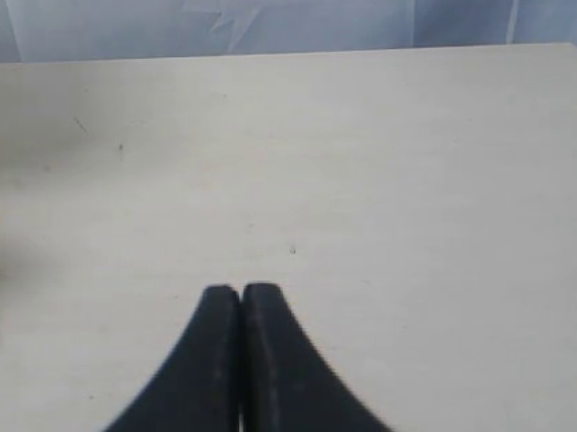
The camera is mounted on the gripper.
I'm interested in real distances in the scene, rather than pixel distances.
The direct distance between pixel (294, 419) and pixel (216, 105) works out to 0.516 m.
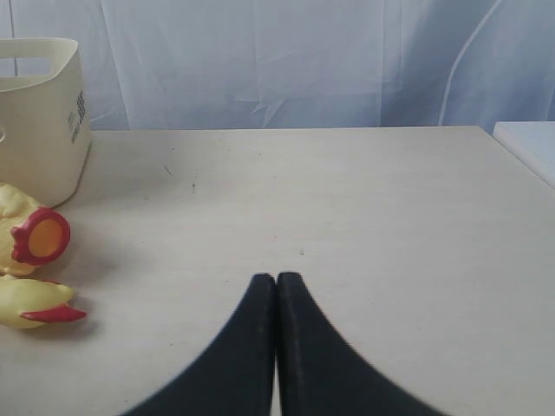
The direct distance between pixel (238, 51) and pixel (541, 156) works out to 0.487 m.
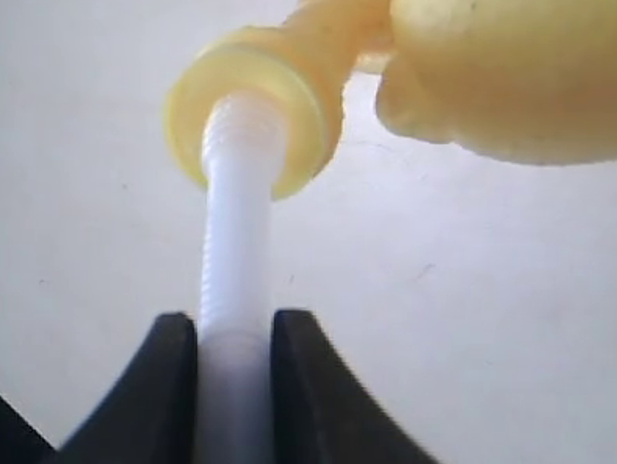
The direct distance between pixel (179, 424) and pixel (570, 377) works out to 0.214 m.
